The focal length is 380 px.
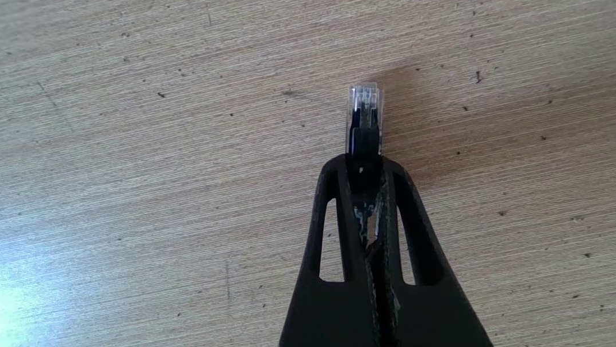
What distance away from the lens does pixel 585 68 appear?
0.376 feet

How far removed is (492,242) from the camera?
131mm

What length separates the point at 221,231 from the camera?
0.14m

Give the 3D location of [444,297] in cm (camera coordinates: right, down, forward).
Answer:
(2.9, 2.7, 7.6)

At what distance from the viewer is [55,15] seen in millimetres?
132

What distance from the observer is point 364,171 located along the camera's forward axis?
120 mm

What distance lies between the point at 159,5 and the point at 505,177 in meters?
0.13

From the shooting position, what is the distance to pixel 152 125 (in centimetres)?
13.5

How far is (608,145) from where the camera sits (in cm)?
11.8

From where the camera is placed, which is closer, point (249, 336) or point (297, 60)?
point (297, 60)

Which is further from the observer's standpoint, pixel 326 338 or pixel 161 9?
pixel 161 9

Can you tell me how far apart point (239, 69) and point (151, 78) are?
0.102ft

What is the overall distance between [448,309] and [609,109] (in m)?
0.10

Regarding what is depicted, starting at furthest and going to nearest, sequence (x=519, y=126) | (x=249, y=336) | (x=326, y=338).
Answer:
(x=249, y=336) → (x=519, y=126) → (x=326, y=338)

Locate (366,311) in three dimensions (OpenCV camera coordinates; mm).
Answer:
(12, 28, 74)

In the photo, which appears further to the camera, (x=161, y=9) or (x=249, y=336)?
(x=249, y=336)

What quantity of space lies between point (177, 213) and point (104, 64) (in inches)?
2.26

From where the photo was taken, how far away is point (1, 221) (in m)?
0.15

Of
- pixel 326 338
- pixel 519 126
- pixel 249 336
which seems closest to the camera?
pixel 326 338

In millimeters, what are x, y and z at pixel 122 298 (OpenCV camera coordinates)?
(-74, 51, 152)

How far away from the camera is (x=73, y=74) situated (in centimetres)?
13.5

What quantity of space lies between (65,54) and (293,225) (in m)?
0.10
